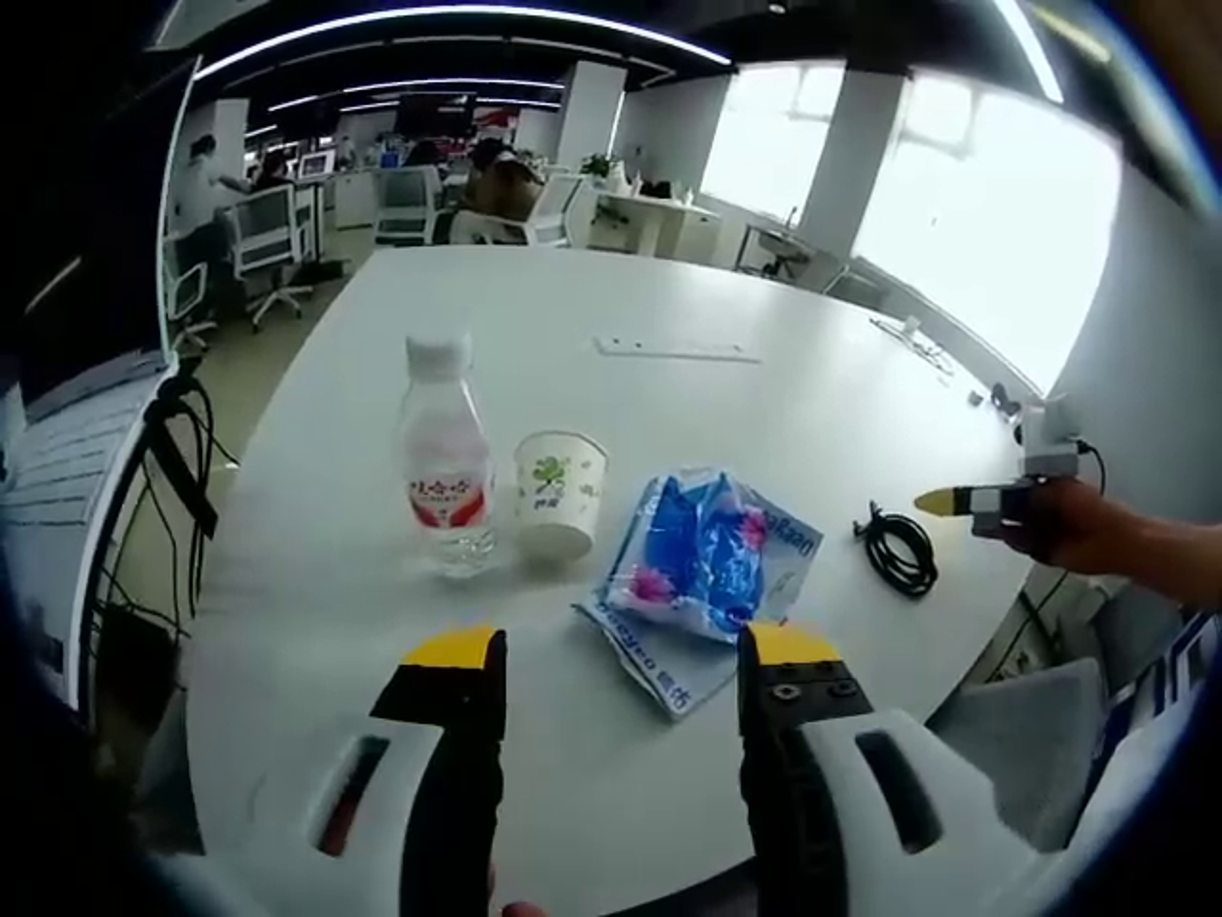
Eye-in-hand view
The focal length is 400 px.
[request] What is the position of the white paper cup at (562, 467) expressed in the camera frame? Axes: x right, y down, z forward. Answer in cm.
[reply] (-4.3, 0.8, 28.0)
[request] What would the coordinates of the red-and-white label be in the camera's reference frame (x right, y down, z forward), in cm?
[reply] (-9.4, 2.5, 19.9)
